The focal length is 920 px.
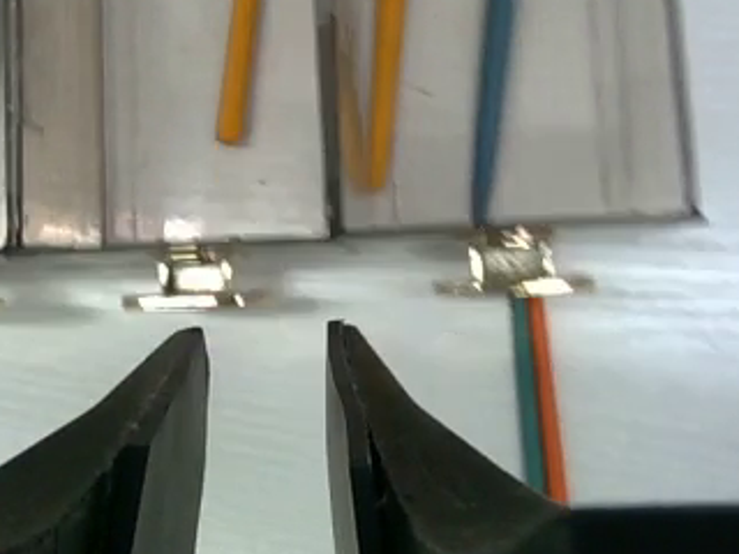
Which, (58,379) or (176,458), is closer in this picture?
(176,458)

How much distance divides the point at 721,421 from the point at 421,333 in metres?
0.08

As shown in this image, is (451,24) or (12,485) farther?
(451,24)

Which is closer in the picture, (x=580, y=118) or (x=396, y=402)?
(x=396, y=402)

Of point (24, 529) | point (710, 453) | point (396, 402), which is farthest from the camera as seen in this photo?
point (710, 453)

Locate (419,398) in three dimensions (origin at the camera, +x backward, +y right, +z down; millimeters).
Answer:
(-259, 13, 34)

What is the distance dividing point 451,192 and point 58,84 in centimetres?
12.3

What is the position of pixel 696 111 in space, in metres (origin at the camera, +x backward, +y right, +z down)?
(-0.254, 0.089, -0.045)

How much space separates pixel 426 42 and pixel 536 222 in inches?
2.37

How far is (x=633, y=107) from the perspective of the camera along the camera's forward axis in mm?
255

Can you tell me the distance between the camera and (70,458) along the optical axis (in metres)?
0.09

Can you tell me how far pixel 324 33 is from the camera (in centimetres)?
26.3

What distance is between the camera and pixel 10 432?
10.61 inches

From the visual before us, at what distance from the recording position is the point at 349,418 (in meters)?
0.11

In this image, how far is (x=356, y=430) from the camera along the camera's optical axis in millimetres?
102

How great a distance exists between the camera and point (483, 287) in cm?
24.9

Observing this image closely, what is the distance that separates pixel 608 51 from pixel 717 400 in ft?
0.33

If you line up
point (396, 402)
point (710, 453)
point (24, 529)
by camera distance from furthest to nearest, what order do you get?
point (710, 453)
point (396, 402)
point (24, 529)

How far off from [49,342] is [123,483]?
0.20 meters

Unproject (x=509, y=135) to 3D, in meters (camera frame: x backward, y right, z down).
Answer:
(-0.258, 0.039, -0.040)

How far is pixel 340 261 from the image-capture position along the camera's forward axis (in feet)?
0.86

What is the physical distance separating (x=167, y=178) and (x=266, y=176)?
0.098ft

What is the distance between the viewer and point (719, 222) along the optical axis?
0.831 feet
